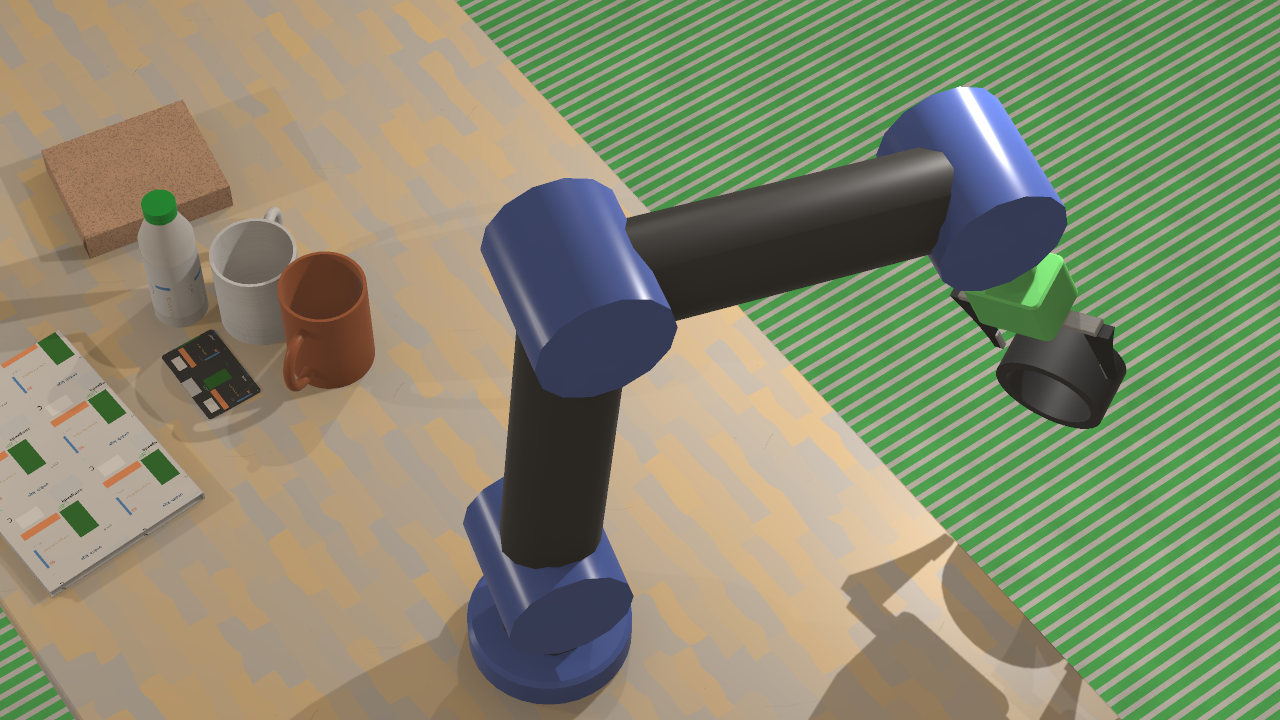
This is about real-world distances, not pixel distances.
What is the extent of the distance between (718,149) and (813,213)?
1520mm

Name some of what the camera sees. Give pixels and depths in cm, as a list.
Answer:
- card (211, 374): 231.8 cm
- bottle (171, 262): 227.2 cm

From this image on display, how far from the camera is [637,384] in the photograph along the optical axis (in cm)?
231.7

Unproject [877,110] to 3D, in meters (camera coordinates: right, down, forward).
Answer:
(0.311, -0.327, 3.387)

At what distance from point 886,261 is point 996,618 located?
43.3 centimetres

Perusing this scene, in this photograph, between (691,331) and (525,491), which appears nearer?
(525,491)

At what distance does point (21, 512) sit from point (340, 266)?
348 mm

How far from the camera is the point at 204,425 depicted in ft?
7.502

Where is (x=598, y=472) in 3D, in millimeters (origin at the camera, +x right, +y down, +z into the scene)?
(-31, 84, 1926)

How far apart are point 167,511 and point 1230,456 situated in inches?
55.03

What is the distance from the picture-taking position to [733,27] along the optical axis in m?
3.471

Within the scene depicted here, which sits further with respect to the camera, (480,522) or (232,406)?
(232,406)

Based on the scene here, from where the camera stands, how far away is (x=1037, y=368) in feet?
6.865

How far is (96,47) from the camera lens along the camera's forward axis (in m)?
2.549

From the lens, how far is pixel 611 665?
2.118 meters

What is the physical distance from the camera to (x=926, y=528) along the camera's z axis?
223.1 centimetres

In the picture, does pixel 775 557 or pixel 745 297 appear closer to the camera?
pixel 745 297

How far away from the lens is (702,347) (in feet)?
7.684
